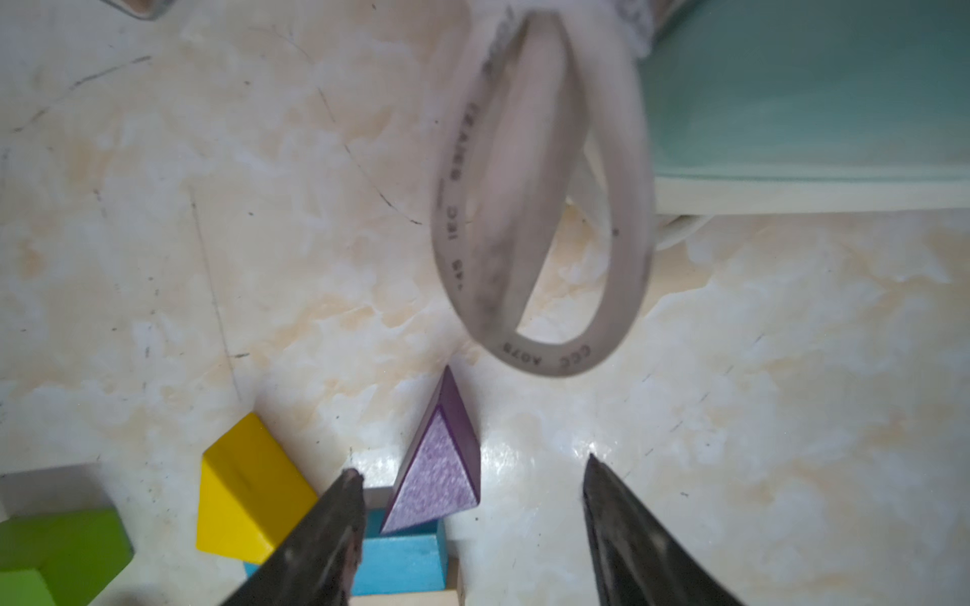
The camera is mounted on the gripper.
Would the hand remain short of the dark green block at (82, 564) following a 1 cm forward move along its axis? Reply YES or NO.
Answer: YES
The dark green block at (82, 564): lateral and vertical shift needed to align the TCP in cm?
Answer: left 17.6 cm and down 8.2 cm
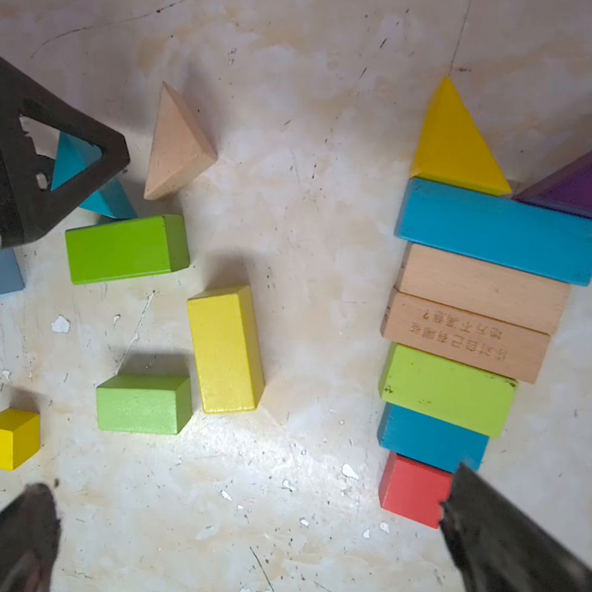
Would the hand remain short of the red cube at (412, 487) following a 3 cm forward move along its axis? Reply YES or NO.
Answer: YES
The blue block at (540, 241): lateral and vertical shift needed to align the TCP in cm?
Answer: right 13.7 cm and up 1.4 cm
